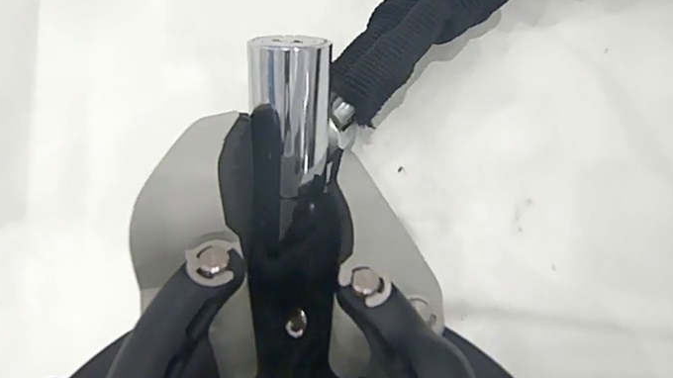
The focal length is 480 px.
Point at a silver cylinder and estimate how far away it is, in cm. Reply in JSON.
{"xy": [289, 70], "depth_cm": 11.1}
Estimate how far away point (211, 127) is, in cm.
11.1
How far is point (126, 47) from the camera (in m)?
0.161
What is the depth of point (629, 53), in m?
0.131
